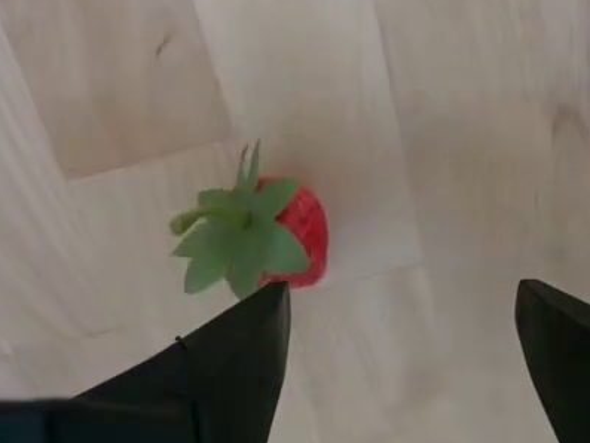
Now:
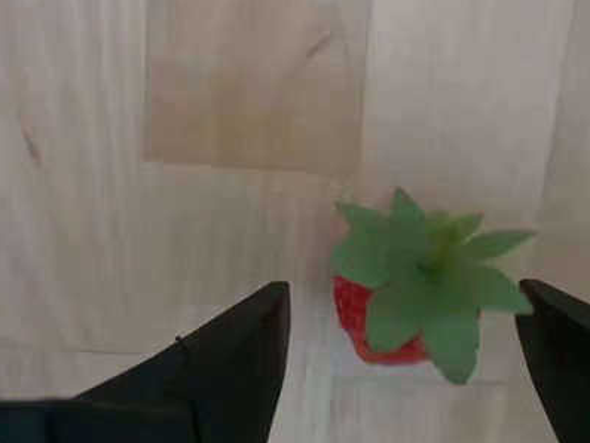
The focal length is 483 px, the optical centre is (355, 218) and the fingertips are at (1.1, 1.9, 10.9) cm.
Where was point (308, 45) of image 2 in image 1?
[154, 45]
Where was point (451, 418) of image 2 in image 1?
[388, 302]
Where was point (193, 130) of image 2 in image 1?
[94, 144]
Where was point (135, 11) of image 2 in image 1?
[11, 69]
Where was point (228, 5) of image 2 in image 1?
[78, 37]
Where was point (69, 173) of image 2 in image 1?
[16, 211]
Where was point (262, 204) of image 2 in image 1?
[170, 183]
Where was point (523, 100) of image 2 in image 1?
[346, 28]
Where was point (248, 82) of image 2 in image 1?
[120, 92]
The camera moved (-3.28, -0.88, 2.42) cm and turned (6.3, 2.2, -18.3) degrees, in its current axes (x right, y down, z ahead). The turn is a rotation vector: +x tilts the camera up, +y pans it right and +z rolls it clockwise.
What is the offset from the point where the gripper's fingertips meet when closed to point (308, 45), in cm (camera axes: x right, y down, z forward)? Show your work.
Same point in image 1: (154, 45)
Lens distortion: small
Corrected for the turn = (154, 45) rotated by (-6.3, -2.2, 18.3) degrees = (196, 45)
Parallax in x = 196 - 308 = -112 px
Pixels from centre = 196 - 355 = -159 px
Depth = (focal length * move right - pixels from centre * move ahead) / parallax = (483 * (-3.28) - (-159) * 2.42) / (-112) = (-1584.24 - (-384.78)) / (-112) = -1199.46 / (-112) = 10.7 cm
Right of the camera = (x - centre x) * depth / focal length = (308 - 355) * 10.7 / 483 = -1.0 cm
Down from the camera = (y - centre y) * depth / focal length = (45 - 218) * 10.7 / 483 = -3.8 cm
Offset = (right, down, depth) - fingertips = (-1.0, -3.8, 10.7) - (1.1, 1.9, 10.9) = (-2.1, -5.7, -0.2) cm
Between the fingers? no
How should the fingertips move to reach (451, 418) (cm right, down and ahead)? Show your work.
Same point in image 1: (388, 302)
Lens distortion: small
Corrected for the turn = (388, 302) rotated by (-6.3, -2.2, 18.3) degrees = (333, 360)
Parallax in x = 333 - 451 = -118 px
Pixels from centre = 333 - 355 = -22 px
Depth = (focal length * move right - pixels from centre * move ahead) / parallax = (483 * (-3.28) - (-22) * 2.42) / (-118) = (-1584.24 - (-53.24)) / (-118) = -1531 / (-118) = 13.0 cm
Right of the camera = (x - centre x) * depth / focal length = (451 - 355) * 13.0 / 483 = 2.6 cm
Down from the camera = (y - centre y) * depth / focal length = (418 - 218) * 13.0 / 483 = 5.4 cm
Offset = (right, down, depth) - fingertips = (2.6, 5.4, 13.0) - (1.1, 1.9, 10.9) = (1.5, 3.5, 2.1) cm
Between the fingers? no
